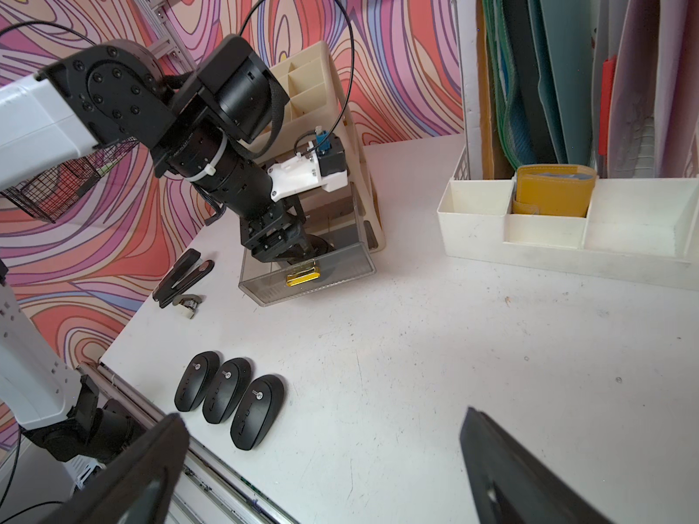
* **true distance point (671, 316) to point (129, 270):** 1002 mm
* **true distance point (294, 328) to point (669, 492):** 444 mm
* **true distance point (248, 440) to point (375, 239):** 349 mm
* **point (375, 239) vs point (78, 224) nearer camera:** point (375, 239)
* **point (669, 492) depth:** 274 mm
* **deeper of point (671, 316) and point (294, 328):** point (294, 328)
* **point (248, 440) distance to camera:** 398 mm
